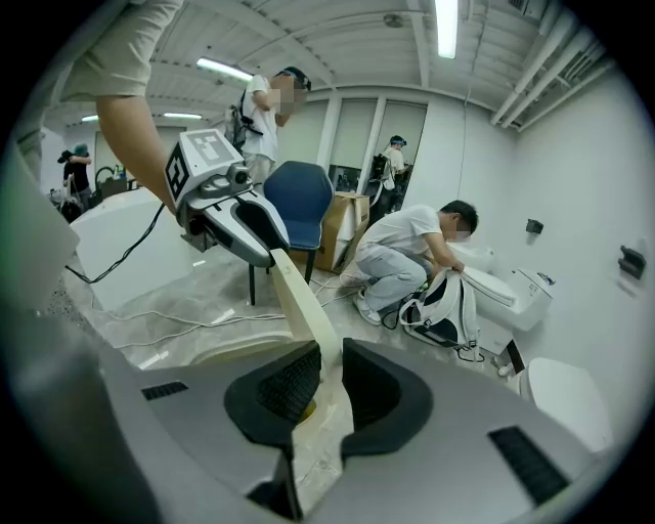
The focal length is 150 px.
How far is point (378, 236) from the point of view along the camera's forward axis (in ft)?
2.85

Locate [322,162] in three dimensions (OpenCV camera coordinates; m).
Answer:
(-0.186, -2.260, 3.064)

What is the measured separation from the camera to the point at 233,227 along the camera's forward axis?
0.15m

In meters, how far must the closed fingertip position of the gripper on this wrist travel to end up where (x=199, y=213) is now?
0.18

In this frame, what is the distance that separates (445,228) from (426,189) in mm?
2153

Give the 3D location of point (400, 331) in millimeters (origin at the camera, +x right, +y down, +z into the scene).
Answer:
(463, 442, 948)

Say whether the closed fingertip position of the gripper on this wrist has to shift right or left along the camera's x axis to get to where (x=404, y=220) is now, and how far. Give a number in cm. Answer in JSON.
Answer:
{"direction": "right", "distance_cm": 40.8}

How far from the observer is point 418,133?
6.840 ft

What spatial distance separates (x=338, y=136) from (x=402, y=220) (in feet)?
10.68

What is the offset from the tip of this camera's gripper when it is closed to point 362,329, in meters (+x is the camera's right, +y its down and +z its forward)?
(0.203, 0.348, 0.819)

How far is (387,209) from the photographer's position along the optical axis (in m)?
2.59

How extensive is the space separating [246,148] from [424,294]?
62.55 inches

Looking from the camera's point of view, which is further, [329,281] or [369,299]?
[329,281]

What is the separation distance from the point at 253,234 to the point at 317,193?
0.96m

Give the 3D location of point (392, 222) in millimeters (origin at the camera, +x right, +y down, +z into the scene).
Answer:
(345, -239, 832)

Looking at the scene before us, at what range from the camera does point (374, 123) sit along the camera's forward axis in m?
2.32

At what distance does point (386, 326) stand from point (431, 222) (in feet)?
2.28

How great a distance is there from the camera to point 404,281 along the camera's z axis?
0.78 m

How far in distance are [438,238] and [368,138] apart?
297.0 cm

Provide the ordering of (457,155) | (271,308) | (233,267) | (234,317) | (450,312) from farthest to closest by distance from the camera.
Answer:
(457,155), (233,267), (271,308), (234,317), (450,312)

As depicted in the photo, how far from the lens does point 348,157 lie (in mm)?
2894

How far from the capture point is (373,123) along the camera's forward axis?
2333 millimetres

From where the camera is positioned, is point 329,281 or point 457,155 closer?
point 329,281

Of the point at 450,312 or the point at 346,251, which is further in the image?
the point at 346,251

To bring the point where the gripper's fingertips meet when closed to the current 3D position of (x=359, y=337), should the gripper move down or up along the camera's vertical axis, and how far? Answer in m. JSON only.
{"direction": "down", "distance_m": 0.374}

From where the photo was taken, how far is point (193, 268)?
102.8 cm

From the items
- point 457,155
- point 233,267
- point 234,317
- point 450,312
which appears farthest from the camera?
point 457,155
